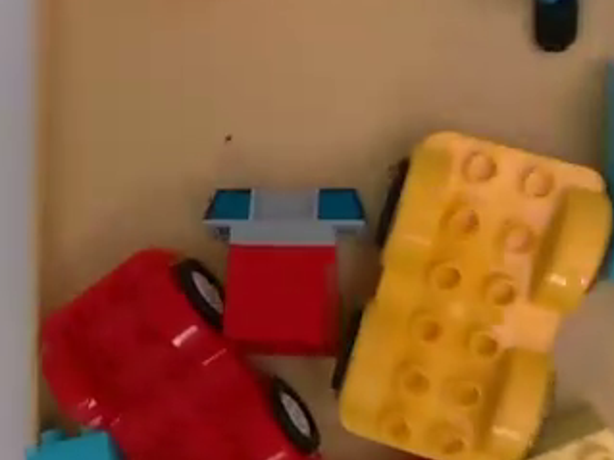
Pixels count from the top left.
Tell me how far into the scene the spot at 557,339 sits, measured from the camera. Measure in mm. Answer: 252 mm from the camera.
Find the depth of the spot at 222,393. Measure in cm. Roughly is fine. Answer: Somewhere near 24 cm.
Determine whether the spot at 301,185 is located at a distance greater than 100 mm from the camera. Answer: yep
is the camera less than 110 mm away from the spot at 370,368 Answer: nope
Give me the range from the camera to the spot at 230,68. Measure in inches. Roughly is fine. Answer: Maybe 10 in.
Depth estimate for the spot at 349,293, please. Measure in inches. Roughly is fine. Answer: About 10 in from the camera.
